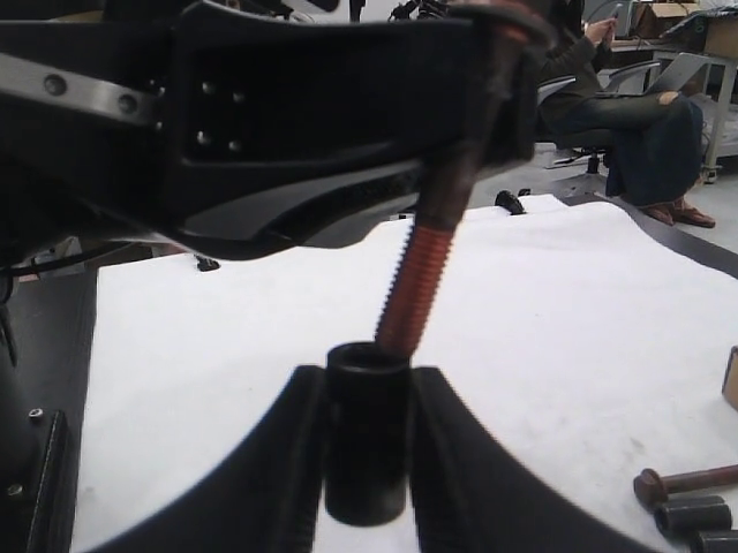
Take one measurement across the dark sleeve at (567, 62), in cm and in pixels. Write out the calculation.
Actual size: about 12.2 cm
Edge pixels: (562, 48), (572, 74)
Apparent size = sqrt((572 - 562)^2 + (74 - 48)^2) = 28 px
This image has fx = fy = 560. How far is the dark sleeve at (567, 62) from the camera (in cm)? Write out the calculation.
Depth = focal length * actual size / apparent size = 560 * 12.2 / 28 = 244.0 cm
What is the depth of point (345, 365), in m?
0.105
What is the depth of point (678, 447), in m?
0.360
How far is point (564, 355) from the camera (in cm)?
45.8
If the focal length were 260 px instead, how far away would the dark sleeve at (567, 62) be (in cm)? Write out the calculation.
Depth = focal length * actual size / apparent size = 260 * 12.2 / 28 = 113.3 cm
